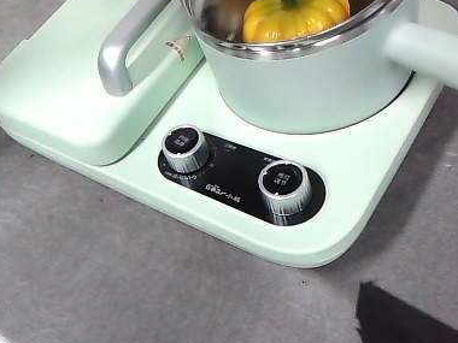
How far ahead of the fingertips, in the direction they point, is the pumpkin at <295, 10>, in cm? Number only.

31.3

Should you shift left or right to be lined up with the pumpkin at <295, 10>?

right

